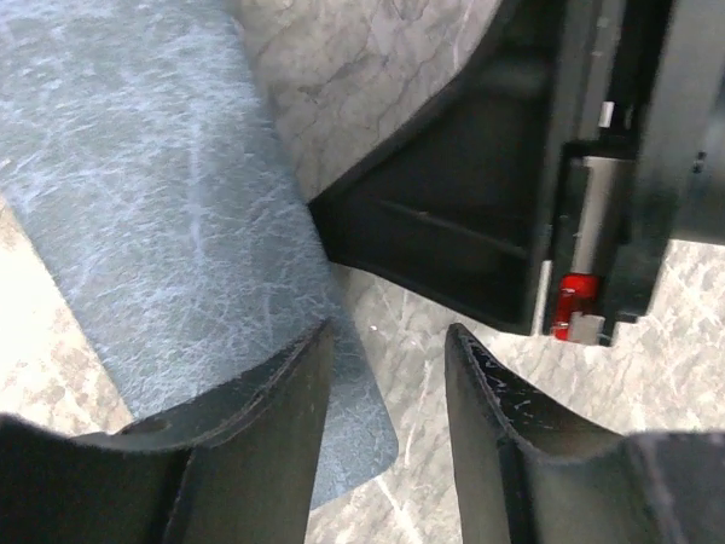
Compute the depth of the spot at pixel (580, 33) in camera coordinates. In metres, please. I'd say 0.09 m.
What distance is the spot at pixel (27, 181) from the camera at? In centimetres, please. About 13 cm.
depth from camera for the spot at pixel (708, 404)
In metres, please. I'd say 0.26 m.
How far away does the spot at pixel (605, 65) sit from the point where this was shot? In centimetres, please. I'd say 9 cm.
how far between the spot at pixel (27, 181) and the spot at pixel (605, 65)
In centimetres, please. roughly 13 cm
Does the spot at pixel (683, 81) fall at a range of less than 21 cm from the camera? yes
